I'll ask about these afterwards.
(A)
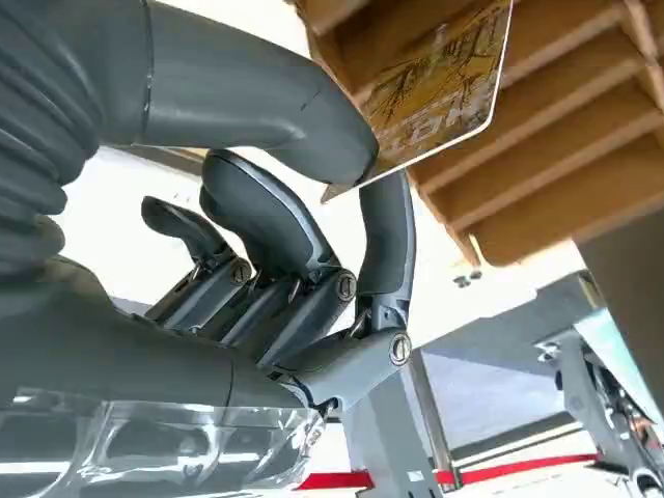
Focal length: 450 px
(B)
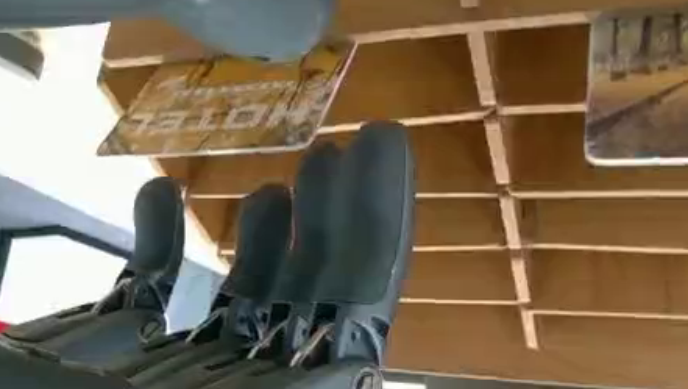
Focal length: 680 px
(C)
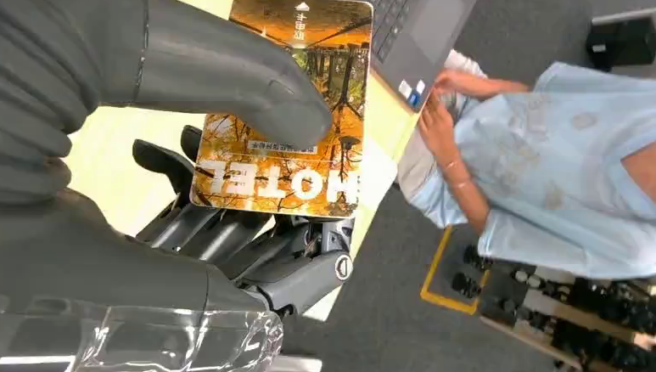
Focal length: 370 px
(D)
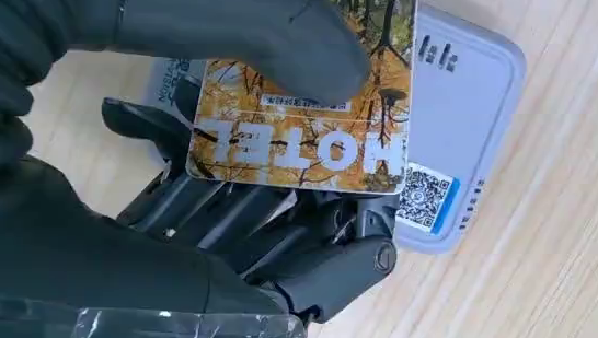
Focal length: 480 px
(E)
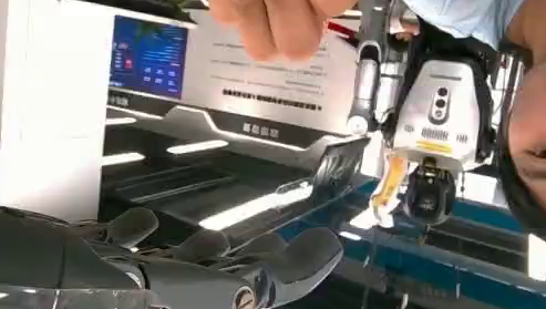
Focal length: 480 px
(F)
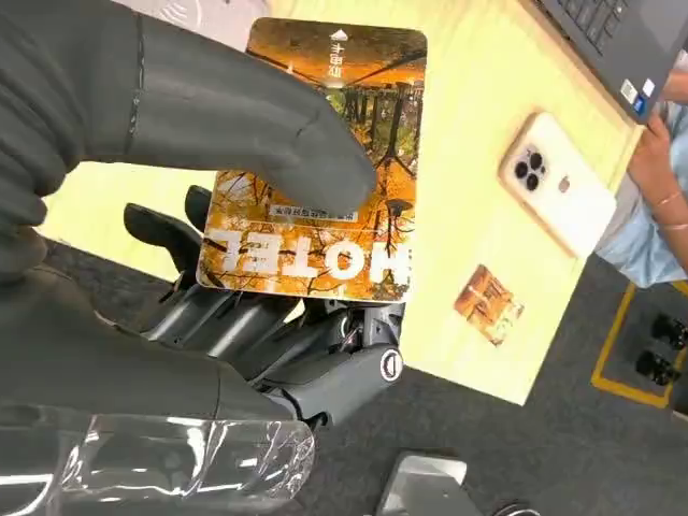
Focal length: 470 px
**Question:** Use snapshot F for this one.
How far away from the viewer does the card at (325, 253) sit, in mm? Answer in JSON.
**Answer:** {"estimate_mm": 121}

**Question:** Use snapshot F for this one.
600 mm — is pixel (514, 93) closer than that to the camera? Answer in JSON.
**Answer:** {"estimate": true}

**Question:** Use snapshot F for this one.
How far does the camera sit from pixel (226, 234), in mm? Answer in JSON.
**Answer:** {"estimate_mm": 123}

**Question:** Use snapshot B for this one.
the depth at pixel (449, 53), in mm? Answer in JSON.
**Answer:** {"estimate_mm": 166}

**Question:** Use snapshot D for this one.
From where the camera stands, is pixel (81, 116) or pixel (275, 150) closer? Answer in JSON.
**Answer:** {"estimate": "pixel (275, 150)"}

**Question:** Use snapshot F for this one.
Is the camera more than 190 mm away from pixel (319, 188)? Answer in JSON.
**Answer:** {"estimate": false}

